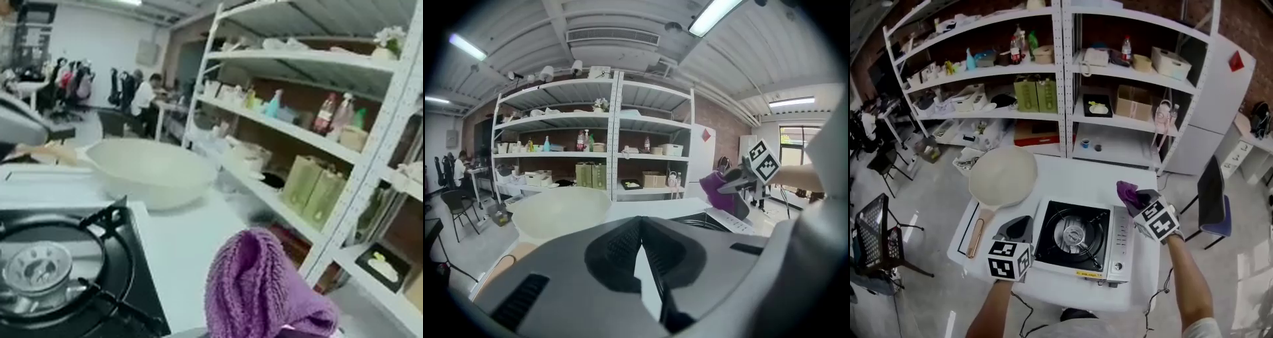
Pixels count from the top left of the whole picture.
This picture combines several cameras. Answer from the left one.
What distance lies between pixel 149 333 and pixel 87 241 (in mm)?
131

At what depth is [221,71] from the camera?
8.075 feet

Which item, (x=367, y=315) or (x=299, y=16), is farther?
(x=299, y=16)

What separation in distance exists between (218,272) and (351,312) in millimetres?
1452

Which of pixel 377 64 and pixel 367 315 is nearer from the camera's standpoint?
pixel 377 64

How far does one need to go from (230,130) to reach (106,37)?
4185 mm

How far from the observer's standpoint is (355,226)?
86.9 centimetres

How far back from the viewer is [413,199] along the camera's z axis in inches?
40.97

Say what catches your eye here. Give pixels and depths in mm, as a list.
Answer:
- burner (45, 269): 185 mm

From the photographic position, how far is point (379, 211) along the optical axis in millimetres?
1161

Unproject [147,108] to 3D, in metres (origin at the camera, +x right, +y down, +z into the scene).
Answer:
(-1.071, -1.035, 3.843)

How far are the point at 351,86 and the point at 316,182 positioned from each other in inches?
33.65

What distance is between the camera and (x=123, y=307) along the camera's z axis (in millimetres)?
152

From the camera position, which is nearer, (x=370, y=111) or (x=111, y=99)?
(x=370, y=111)

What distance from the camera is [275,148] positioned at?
87.42 inches

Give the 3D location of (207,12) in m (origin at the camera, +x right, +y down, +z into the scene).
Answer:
(-0.142, -2.882, 3.899)

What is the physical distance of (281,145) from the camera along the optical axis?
7.055 ft

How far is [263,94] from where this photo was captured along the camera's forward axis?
2.440 metres
